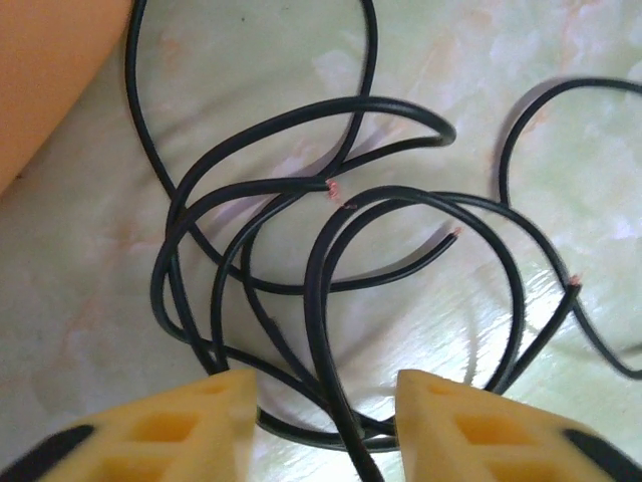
### Is the camera more than 200 millimetres away from the orange bin at pixel column 40, row 70? Answer yes or no.
No.

### Is the camera more than 300 millimetres away from the spot at column 619, row 429? Answer yes or no.
No.

### Is the camera more than 80 millimetres away from the spot at column 23, row 146? Answer yes or no.
Yes.

### Is the camera more than 40 millimetres away from the spot at column 506, row 426? Answer yes or no.
Yes.

### Is the camera more than 200 millimetres away from the spot at column 471, row 274? Answer yes or no.
No.

